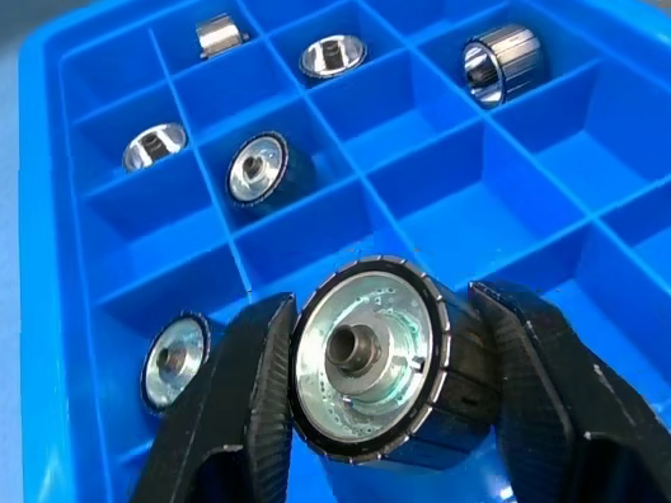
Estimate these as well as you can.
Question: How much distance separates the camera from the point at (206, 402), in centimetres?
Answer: 7

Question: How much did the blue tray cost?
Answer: The photo can't show what the tray cost.

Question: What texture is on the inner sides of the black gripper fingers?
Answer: Fine parallel ridges

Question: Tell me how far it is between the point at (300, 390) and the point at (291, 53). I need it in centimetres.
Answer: 20

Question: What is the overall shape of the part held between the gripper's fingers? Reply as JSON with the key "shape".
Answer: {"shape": "cylinder"}

